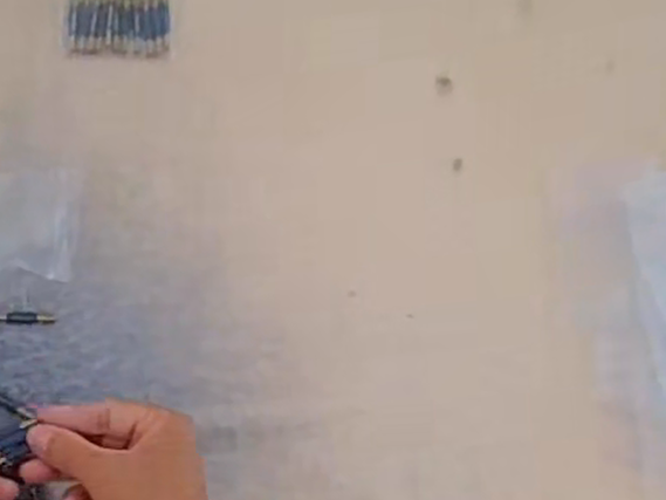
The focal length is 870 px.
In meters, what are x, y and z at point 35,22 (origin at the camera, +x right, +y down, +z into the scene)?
(-0.194, -0.149, 0.561)

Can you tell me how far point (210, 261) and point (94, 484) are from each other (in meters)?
0.194

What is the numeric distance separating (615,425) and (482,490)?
0.321 ft

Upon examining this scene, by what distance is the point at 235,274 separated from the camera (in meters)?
0.579

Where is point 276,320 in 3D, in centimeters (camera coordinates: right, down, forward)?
(-3.8, 4.7, 58.0)

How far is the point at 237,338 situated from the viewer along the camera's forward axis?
567 mm

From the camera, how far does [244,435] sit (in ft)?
1.800

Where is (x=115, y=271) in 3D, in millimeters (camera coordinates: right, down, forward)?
(-139, 13, 546)

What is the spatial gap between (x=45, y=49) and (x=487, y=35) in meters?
0.306

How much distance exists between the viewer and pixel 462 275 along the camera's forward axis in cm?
62.0

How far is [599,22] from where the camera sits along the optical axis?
2.219 feet

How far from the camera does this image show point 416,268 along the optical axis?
0.617 m

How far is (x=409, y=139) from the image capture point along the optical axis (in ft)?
2.088

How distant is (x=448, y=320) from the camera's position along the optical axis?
0.612 meters

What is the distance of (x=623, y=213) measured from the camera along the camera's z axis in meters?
0.644

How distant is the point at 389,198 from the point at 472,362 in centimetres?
12.4
